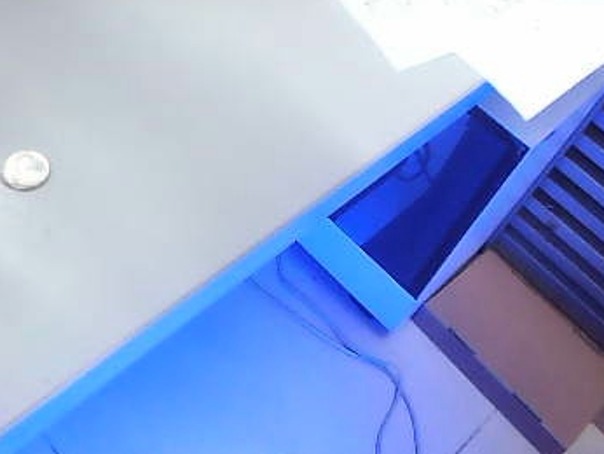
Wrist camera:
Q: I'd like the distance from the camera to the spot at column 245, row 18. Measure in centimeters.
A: 39.4 centimeters
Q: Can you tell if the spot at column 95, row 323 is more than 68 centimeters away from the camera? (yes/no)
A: No
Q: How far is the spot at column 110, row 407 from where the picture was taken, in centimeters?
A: 104.9 centimeters
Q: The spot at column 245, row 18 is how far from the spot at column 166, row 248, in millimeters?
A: 143 millimeters
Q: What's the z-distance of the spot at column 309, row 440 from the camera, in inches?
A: 42.7 inches
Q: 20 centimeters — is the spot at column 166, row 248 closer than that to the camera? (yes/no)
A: No
